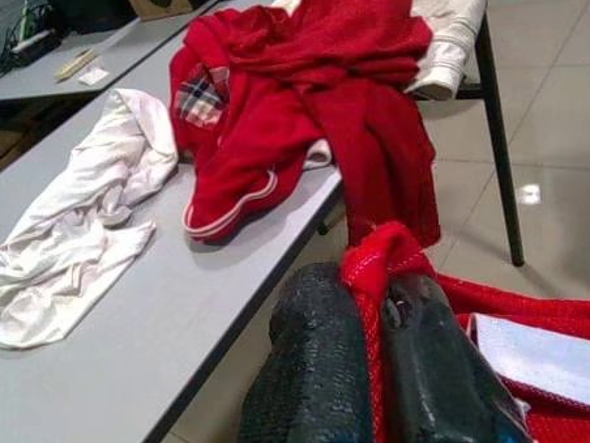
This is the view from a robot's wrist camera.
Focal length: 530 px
Which is farther away in this picture, pixel (60, 297) or pixel (139, 216)? Answer in a sentence.
It would be pixel (139, 216).
Pixel (80, 335) is how far from the camera? Roughly is fine. Tell me briefly.
20 inches or so.
depth check: pixel (333, 115) beyond pixel (321, 271)? Answer yes or no.
Yes.
Find the real distance, not the image one, between pixel (60, 297) and pixel (321, 271). Roughly is fine. Tell me briefly.
Just about 21 inches.
how far is pixel (139, 216) from pixel (333, 115) in real life
Roughly is fine. Tell me briefly.
approx 10 inches
Looking at this photo, what's the depth of pixel (343, 170)? Roughly is fine. Tell me briefly.
21 inches, roughly.
